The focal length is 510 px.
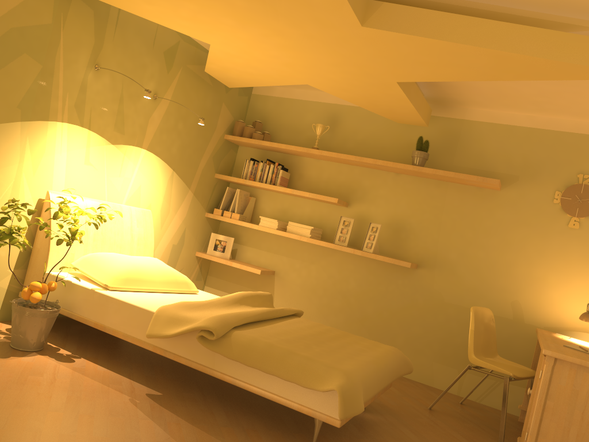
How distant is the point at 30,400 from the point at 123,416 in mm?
410

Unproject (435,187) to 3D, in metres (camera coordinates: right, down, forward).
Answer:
(1.24, -0.30, 4.49)

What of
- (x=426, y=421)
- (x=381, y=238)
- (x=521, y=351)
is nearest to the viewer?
(x=426, y=421)

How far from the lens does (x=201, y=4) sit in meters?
2.93

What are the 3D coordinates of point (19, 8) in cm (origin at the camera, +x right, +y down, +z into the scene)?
(-161, -124, 298)

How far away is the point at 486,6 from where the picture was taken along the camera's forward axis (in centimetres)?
268

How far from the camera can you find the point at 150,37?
3.93m

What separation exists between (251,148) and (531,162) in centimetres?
264

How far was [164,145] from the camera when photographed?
170 inches

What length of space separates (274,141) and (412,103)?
1.71 meters

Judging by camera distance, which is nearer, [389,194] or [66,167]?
[66,167]

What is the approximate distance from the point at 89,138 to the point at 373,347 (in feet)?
7.94

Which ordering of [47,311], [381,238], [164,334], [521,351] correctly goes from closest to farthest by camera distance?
[164,334] < [47,311] < [521,351] < [381,238]

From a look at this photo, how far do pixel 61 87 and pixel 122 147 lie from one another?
69 centimetres

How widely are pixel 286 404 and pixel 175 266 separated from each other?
260cm

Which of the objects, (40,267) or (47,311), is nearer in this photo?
(47,311)

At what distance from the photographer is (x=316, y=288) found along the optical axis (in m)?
4.83

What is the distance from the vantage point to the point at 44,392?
241 centimetres

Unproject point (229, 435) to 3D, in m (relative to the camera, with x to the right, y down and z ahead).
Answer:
(-0.31, 1.02, 2.42)

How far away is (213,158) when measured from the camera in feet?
16.4

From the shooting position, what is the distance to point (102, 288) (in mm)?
3166

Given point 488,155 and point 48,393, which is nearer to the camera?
point 48,393

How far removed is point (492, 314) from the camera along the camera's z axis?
3866 millimetres
